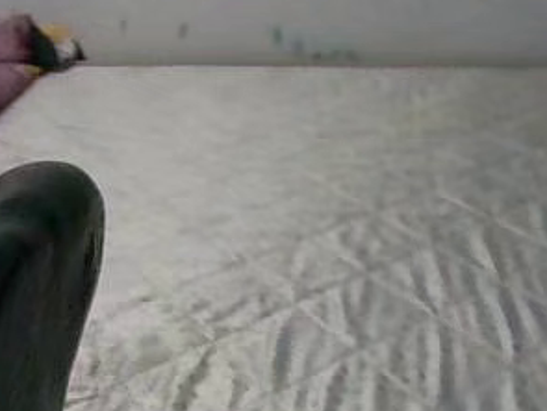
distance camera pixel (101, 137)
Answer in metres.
1.156 m
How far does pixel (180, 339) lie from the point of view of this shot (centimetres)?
72.4 cm
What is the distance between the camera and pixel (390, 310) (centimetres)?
74.2 cm
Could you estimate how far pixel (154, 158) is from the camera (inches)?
42.6 in
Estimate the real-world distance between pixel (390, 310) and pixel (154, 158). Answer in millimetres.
475 mm
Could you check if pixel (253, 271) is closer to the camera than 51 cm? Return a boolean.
false
